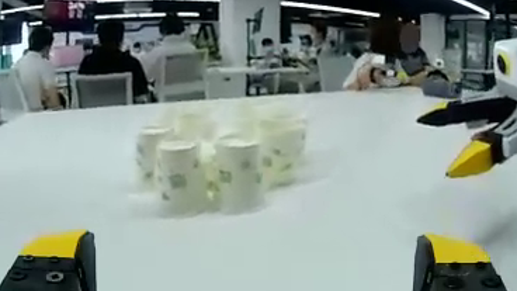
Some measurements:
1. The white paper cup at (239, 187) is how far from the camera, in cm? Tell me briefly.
About 34.0 centimetres from the camera.
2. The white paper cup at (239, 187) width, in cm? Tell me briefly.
roughly 5.3 centimetres
